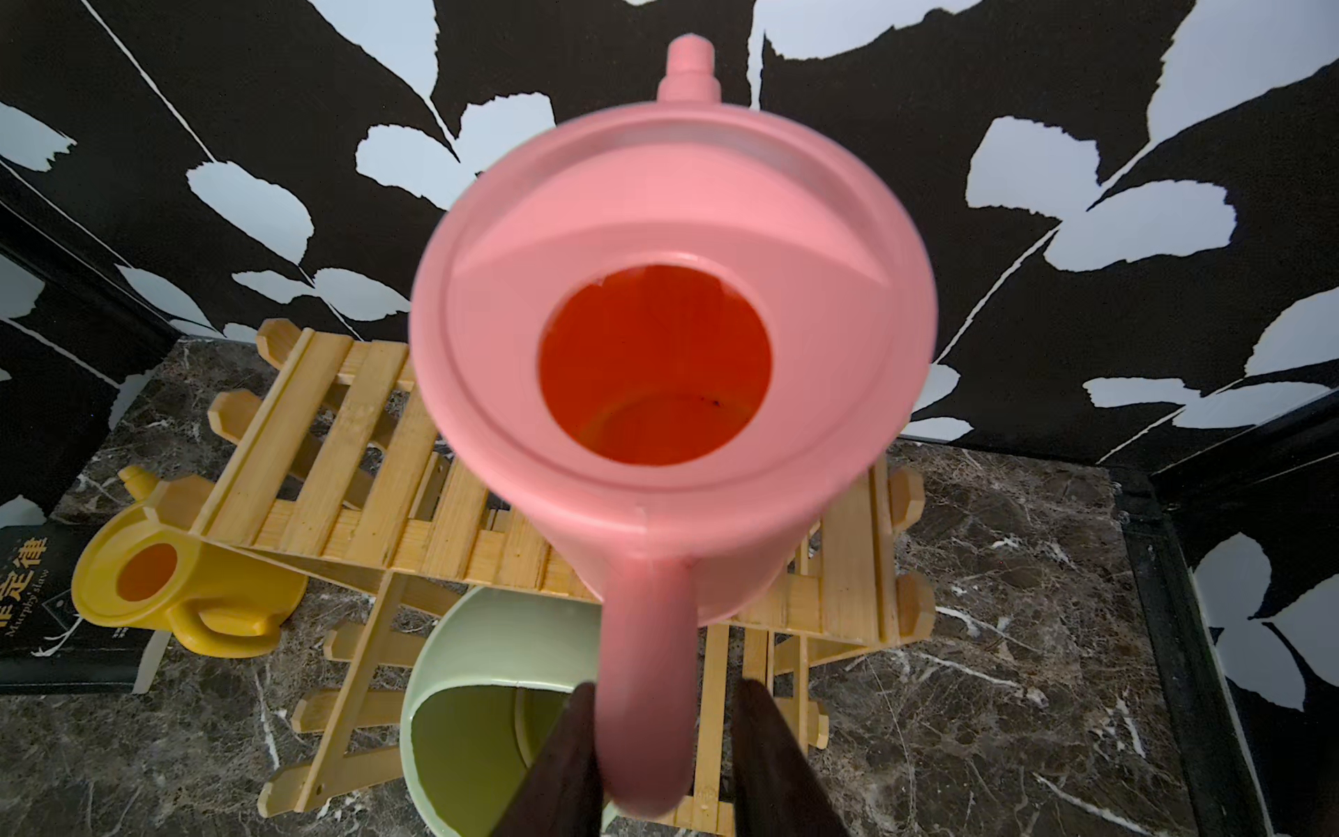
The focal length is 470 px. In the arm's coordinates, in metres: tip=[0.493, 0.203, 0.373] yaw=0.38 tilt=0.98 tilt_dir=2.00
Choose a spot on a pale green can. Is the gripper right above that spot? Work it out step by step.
Pale green can: pixel (465, 725)
Going straight down, the gripper lands at: (666, 698)
Error right in the image ≈ -0.108 m
Error up in the image ≈ -0.007 m
Image right, in the arm's axes = (cos(yaw), sin(yaw)) = (cos(0.38), sin(0.38)) = (0.929, 0.371)
Image up, in the arm's axes = (-sin(yaw), cos(yaw)) = (-0.371, 0.929)
Move = error right * image right + error up * image up = -0.108 * (0.929, 0.371) + (-0.007) * (-0.371, 0.929) = (-0.098, -0.047) m
Goal = tip + move = (0.493, 0.203) + (-0.098, -0.047) = (0.395, 0.156) m
Distance to move = sqrt((-0.098)^2 + (-0.047)^2) = 0.109 m
Lined up (within 0.02 m)? 0.109 >= 0.02, so no
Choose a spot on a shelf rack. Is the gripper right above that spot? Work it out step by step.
Shelf rack: pixel (362, 494)
Going straight down, the gripper lands at: (666, 698)
Error right in the image ≈ -0.142 m
Error up in the image ≈ 0.077 m
Image right, in the arm's axes = (cos(yaw), sin(yaw)) = (cos(0.38), sin(0.38)) = (0.929, 0.371)
Image up, in the arm's axes = (-sin(yaw), cos(yaw)) = (-0.371, 0.929)
Move = error right * image right + error up * image up = -0.142 * (0.929, 0.371) + 0.077 * (-0.371, 0.929) = (-0.160, 0.019) m
Goal = tip + move = (0.493, 0.203) + (-0.160, 0.019) = (0.333, 0.222) m
Distance to move = sqrt((-0.160)^2 + 0.019^2) = 0.161 m
Lined up (within 0.02 m)? 0.161 >= 0.02, so no
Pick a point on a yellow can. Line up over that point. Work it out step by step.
Yellow can: pixel (182, 578)
Going straight down, the gripper lands at: (666, 698)
Error right in the image ≈ -0.376 m
Error up in the image ≈ 0.077 m
Image right, in the arm's axes = (cos(yaw), sin(yaw)) = (cos(0.38), sin(0.38)) = (0.929, 0.371)
Image up, in the arm's axes = (-sin(yaw), cos(yaw)) = (-0.371, 0.929)
Move = error right * image right + error up * image up = -0.376 * (0.929, 0.371) + 0.077 * (-0.371, 0.929) = (-0.378, -0.068) m
Goal = tip + move = (0.493, 0.203) + (-0.378, -0.068) = (0.115, 0.135) m
Distance to move = sqrt((-0.378)^2 + (-0.068)^2) = 0.384 m
Lined up before the move (within 0.02 m)? 0.384 >= 0.02, so no
